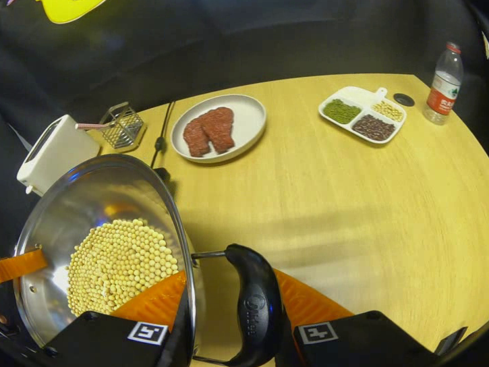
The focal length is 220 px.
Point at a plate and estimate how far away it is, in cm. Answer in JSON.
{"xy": [247, 114], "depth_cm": 44.8}
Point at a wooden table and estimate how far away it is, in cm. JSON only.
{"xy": [371, 215], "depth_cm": 25.1}
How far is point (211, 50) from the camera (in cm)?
46.9
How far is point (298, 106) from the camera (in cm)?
43.3
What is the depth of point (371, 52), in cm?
40.2
